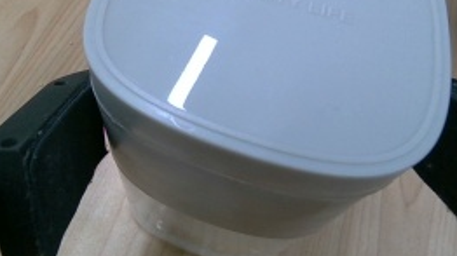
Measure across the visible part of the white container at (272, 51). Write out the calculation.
Physical size ≈ 7.4 cm
Opposite edges: (98, 104), (445, 10)
Size in pixels = √((445 - 98)² + (104 - 10)²) = 360 px
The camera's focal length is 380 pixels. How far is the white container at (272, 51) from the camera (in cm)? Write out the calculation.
Distance from the camera = focal length × physical size / size in pixels = 380 × 7.4 / 360 = 7.8 cm
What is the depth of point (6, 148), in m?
0.065
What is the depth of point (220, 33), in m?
0.073
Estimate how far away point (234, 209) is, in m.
0.080
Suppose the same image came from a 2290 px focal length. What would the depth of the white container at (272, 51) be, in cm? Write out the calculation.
Distance from the camera = focal length × physical size / size in pixels = 2290 × 7.4 / 360 = 47.1 cm
